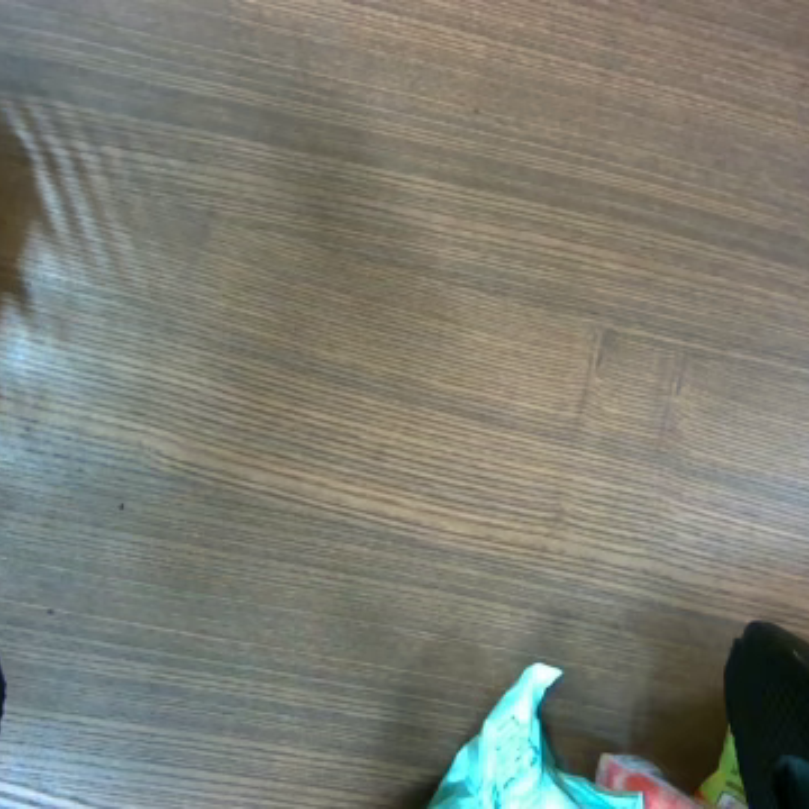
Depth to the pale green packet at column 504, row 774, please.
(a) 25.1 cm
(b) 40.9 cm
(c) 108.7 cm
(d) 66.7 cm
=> a
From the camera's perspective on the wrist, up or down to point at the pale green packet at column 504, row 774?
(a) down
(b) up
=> a
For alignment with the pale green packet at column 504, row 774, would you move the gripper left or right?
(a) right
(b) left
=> a
